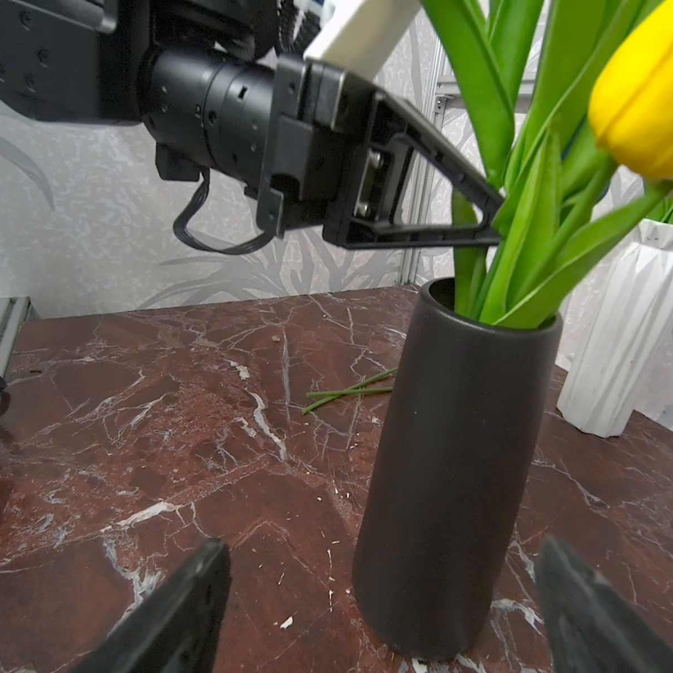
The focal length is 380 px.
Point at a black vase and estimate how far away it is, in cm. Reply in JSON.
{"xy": [455, 466], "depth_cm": 18.0}
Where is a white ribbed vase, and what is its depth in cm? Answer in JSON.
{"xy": [628, 326], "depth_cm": 41.9}
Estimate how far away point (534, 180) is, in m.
0.153
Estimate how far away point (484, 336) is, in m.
0.157
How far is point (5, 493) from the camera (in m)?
0.301
